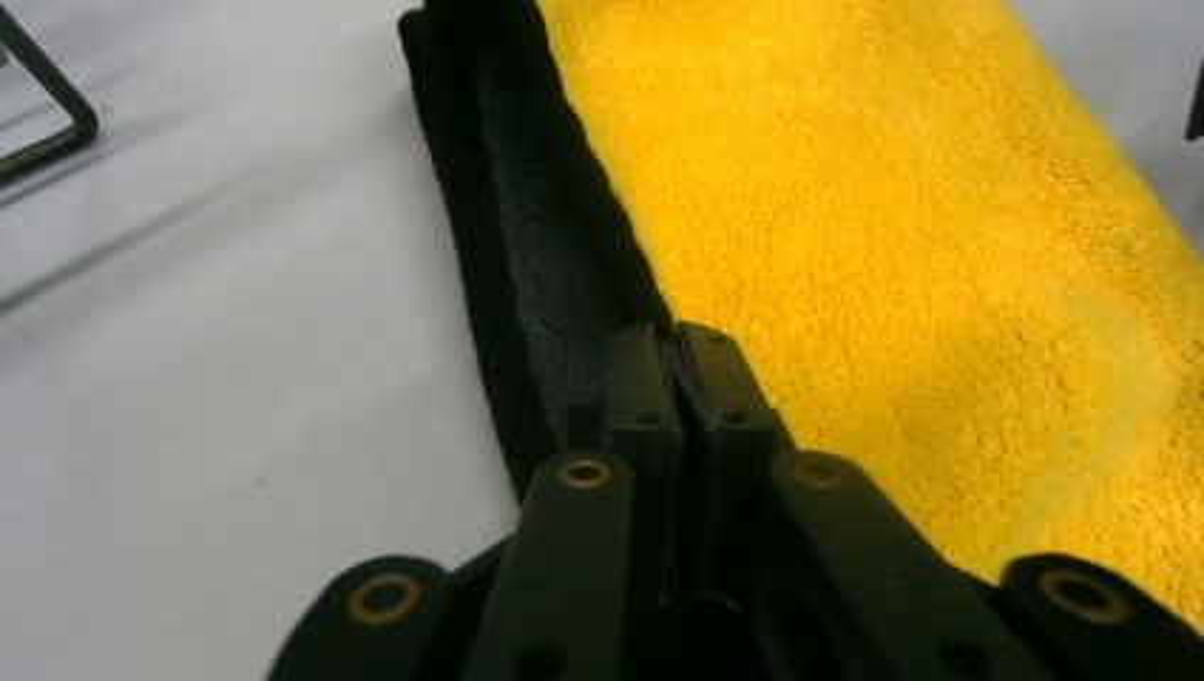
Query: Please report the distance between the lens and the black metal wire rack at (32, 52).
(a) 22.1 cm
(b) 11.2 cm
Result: (b)
